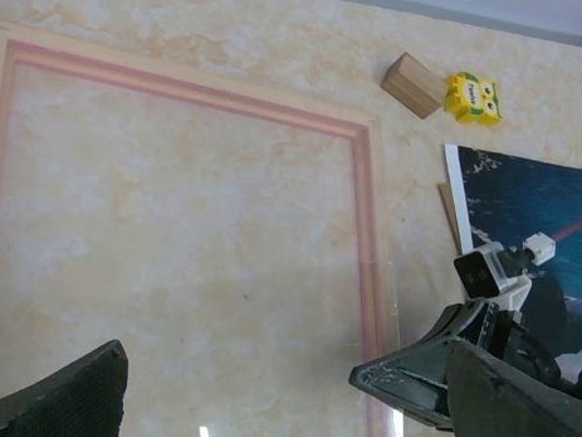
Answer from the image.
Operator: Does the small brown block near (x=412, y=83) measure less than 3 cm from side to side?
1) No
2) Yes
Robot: 1
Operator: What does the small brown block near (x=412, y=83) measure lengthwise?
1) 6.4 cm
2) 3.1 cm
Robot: 1
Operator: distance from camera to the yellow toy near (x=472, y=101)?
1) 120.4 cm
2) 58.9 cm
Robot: 2
